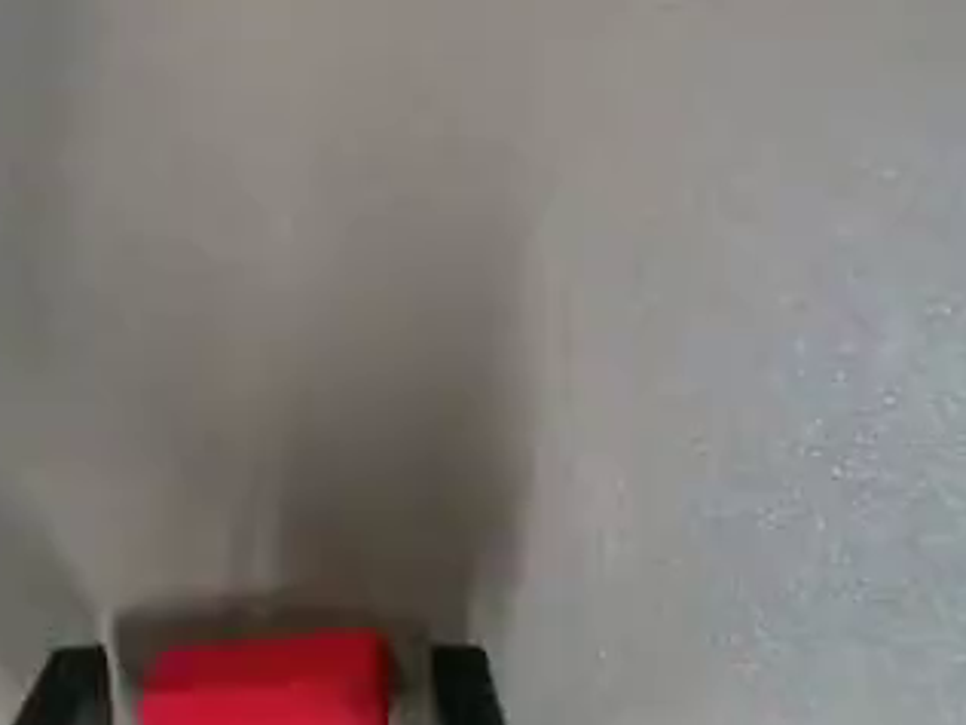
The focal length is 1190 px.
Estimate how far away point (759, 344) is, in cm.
14.8
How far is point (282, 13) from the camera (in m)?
0.143
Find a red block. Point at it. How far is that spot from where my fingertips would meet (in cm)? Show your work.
Where the fingertips would meet: pixel (278, 704), depth ~ 15.6 cm
Red block: pixel (267, 698), depth ~ 15.0 cm
Forward = object depth - fingertip depth = 15.0 - 15.6 = -0.6 cm
Right of the fingertips ~ -0.1 cm
Down from the fingertips ~ -0.3 cm
Distance = sqrt(forward**2 + right**2 + down**2) = sqrt((-0.6)**2 + (-0.1)**2 + (-0.3)**2) = 0.7 cm
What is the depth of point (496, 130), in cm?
14.4
